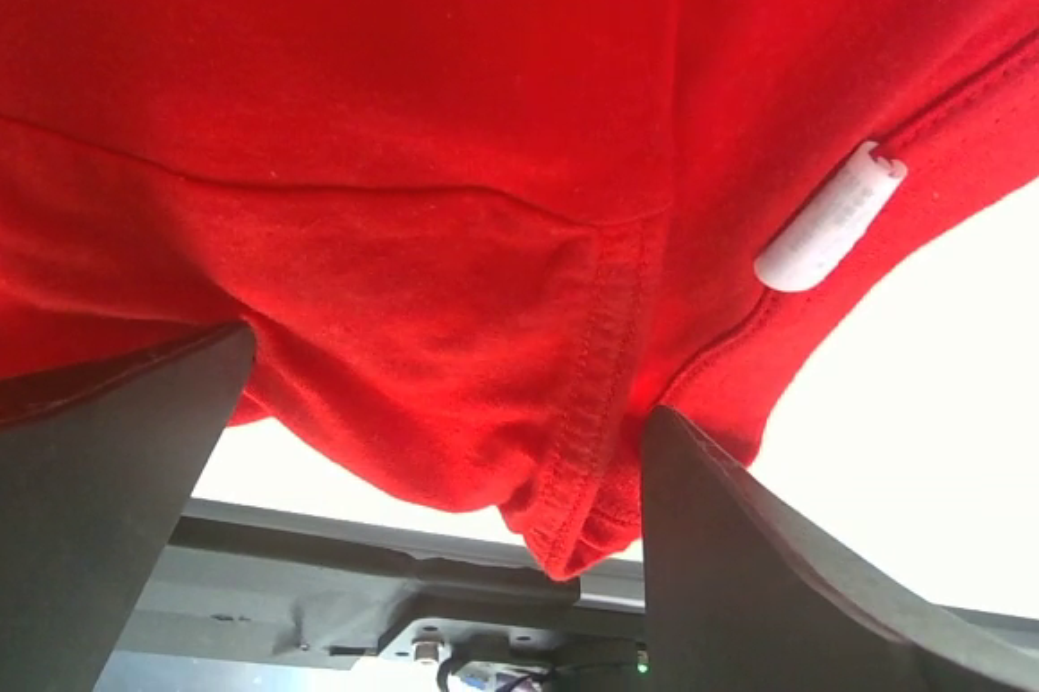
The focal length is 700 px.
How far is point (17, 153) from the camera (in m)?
0.110
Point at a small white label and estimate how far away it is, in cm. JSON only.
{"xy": [833, 221], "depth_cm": 11.3}
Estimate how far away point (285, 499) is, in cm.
20.5
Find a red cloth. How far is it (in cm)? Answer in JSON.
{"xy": [459, 110], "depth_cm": 10.1}
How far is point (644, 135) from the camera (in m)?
0.105
